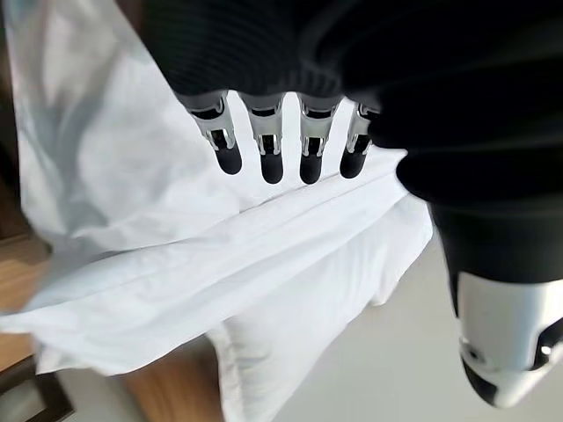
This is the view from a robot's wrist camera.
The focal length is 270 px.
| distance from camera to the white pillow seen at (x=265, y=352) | 484 mm |
